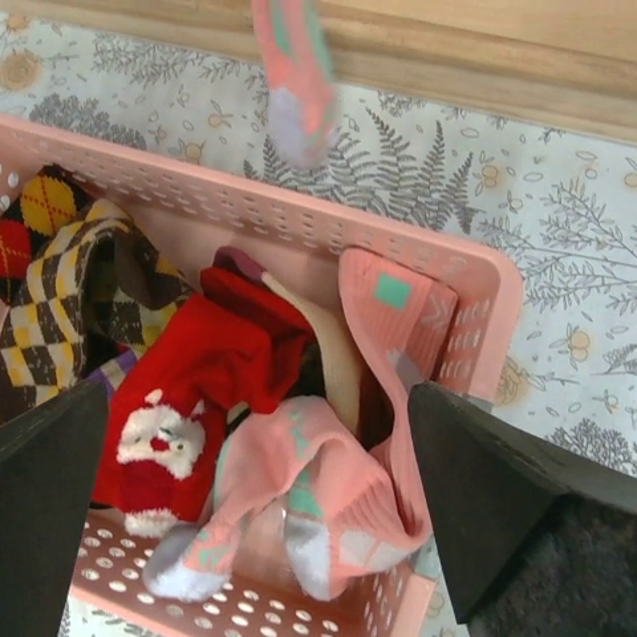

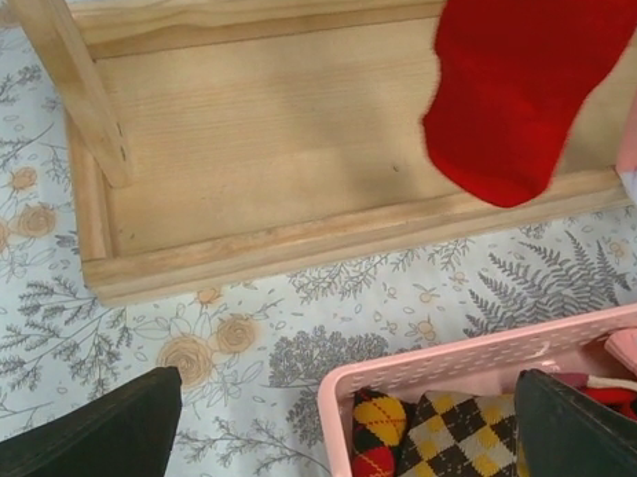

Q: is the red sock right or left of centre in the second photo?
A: right
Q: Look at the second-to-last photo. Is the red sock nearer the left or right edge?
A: left
